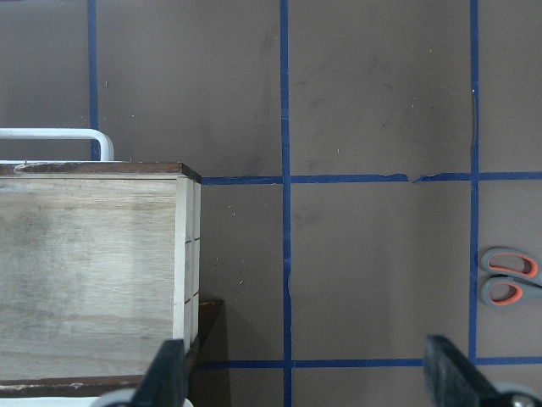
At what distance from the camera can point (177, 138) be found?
50.0 cm

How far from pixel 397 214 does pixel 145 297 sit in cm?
31.6

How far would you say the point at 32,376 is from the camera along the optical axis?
38.3 cm

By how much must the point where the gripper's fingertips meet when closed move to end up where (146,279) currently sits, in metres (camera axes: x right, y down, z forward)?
(-0.134, 0.015, 0.223)

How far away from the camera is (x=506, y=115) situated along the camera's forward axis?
492mm

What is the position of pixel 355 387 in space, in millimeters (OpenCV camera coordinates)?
(108, 238, 511)

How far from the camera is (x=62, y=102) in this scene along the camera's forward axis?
499mm

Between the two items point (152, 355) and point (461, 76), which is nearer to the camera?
point (152, 355)

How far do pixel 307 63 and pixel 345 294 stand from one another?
29.7cm

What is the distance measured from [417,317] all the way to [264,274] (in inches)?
8.02

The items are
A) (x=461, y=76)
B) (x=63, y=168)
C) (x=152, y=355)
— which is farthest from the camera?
(x=461, y=76)

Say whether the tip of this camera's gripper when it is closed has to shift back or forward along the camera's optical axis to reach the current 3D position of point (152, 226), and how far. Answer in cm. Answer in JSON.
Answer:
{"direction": "forward", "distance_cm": 22.4}

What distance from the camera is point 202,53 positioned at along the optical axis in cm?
49.4

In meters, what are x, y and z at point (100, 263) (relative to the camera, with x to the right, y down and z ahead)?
(-0.168, 0.057, 0.385)

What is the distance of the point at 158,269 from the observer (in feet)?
1.258

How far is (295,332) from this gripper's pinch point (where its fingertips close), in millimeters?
365

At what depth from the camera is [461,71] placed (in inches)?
19.29

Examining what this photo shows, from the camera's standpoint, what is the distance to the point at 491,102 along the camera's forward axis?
0.491 meters

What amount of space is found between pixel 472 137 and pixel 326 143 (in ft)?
0.604

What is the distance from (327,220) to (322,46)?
0.714ft

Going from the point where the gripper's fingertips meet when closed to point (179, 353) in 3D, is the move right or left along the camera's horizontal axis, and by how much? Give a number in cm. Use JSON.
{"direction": "left", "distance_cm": 4.4}

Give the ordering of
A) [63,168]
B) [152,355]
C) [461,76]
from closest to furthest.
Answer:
1. [63,168]
2. [152,355]
3. [461,76]

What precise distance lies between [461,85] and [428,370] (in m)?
0.446

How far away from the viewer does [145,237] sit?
384mm

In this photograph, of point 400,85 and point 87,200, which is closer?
point 87,200

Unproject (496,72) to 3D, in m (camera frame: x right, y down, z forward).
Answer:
(0.280, -0.165, 0.489)

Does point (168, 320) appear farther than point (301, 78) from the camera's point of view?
No
